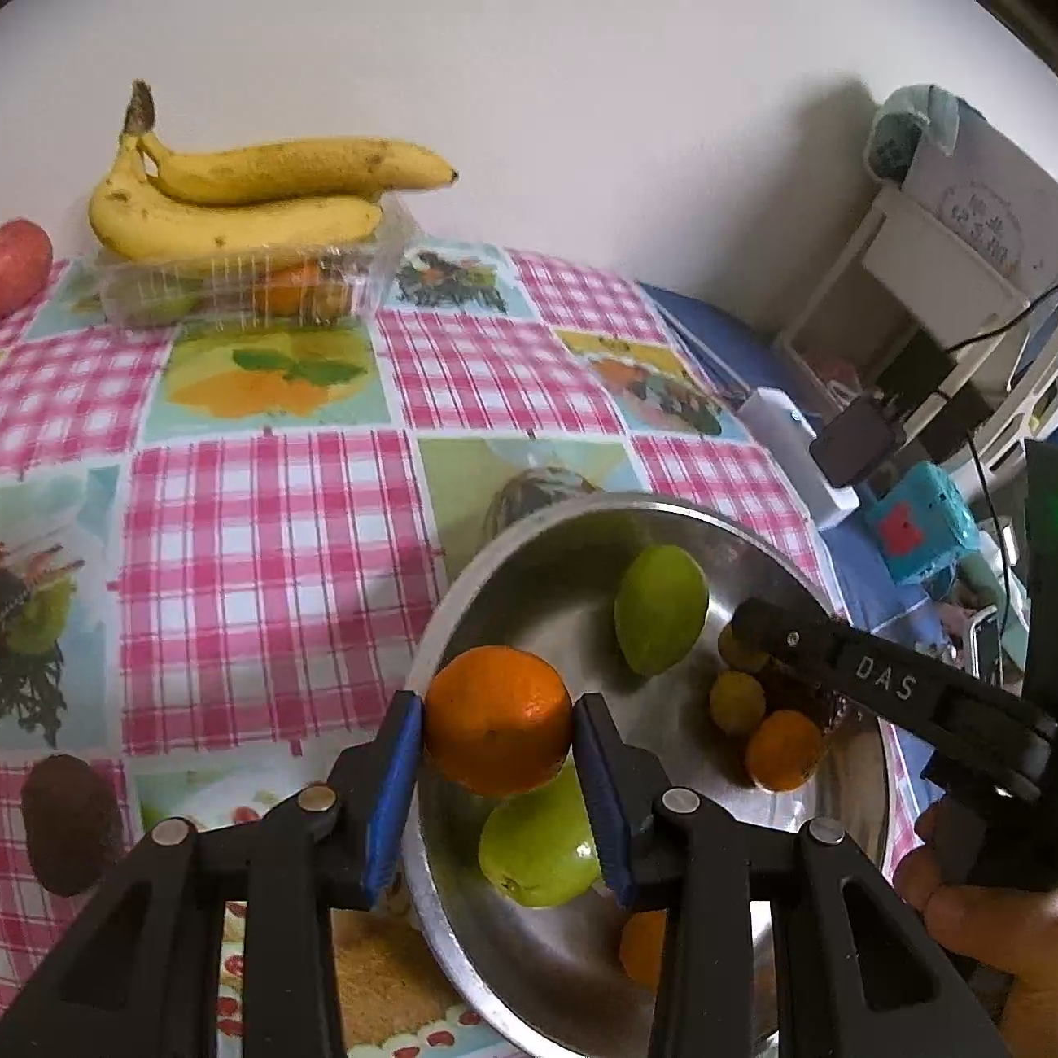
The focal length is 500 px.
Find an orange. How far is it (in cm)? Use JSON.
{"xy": [499, 714], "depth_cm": 10.0}
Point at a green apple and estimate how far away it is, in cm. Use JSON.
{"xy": [535, 842], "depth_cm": 12.1}
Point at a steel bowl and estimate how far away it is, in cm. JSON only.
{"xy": [544, 975], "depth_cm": 12.0}
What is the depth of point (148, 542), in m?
0.15
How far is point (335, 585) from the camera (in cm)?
17.3
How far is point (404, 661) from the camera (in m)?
0.17
